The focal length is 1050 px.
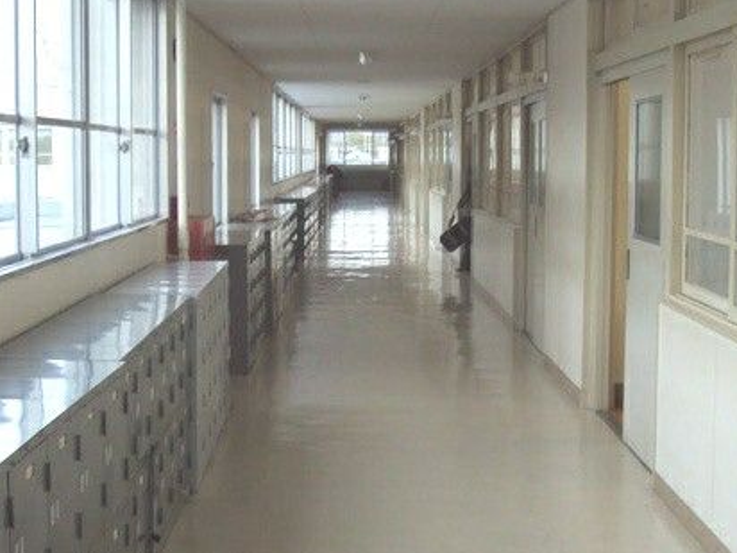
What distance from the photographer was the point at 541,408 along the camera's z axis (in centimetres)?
656

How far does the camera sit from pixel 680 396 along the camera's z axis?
4.60 meters

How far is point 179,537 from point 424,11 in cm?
458

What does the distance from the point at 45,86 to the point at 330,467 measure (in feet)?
7.53

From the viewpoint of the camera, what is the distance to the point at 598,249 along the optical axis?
21.2 feet

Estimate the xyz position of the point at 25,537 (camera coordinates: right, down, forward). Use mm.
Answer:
(-800, 608, 2490)

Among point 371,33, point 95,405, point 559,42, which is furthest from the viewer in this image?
point 371,33

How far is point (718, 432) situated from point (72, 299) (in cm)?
284

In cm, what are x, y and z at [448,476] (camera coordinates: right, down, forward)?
(39, 98, 516)

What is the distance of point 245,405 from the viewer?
6.64 metres

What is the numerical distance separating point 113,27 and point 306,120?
62.2ft

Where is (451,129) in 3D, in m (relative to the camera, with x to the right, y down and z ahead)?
(1.24, -2.18, 15.44)

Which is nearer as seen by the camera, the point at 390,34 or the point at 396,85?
the point at 390,34

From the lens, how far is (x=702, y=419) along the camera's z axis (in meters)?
4.31

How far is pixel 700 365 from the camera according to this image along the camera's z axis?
14.2 ft

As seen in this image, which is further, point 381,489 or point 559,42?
point 559,42

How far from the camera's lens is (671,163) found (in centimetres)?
487

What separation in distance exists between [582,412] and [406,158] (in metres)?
22.2

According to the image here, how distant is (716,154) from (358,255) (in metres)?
12.0

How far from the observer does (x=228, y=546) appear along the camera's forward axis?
4.27 meters

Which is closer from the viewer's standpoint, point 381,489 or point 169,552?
point 169,552

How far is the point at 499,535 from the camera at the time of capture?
4.38m

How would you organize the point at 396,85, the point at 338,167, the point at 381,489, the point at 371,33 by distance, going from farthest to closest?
the point at 338,167
the point at 396,85
the point at 371,33
the point at 381,489
